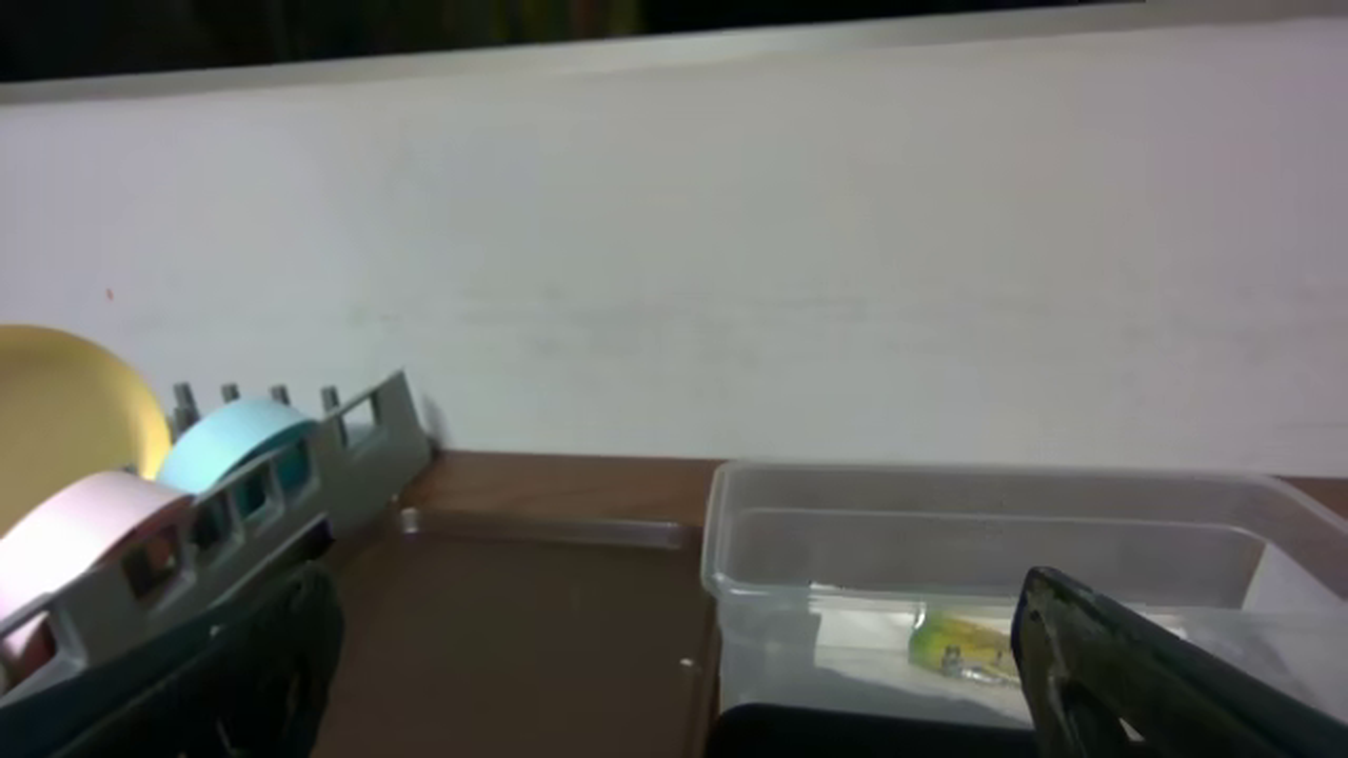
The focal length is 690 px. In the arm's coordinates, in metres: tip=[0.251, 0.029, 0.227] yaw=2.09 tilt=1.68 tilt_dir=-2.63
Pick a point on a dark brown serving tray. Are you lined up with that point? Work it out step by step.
Dark brown serving tray: pixel (531, 645)
Where the gripper would land, going straight down: below the image
Gap right in the image ≈ -0.107 m
Gap up in the image ≈ 0.268 m
Image right, in the arm's axes = (cos(yaw), sin(yaw)) = (cos(2.09), sin(2.09)) = (-0.496, 0.868)
Image up, in the arm's axes = (-sin(yaw), cos(yaw)) = (-0.868, -0.496)
Move = gap right · image right + gap up · image up = -0.107 · (-0.496, 0.868) + 0.268 · (-0.868, -0.496) = (-0.180, -0.226) m
New position = tip + move = (0.251, 0.029) + (-0.180, -0.226) = (0.071, -0.197) m
Distance to move = √((-0.180)² + (-0.226)²) = 0.289 m
Lined up (within 0.02 m)? 0.289 ≥ 0.02, so no
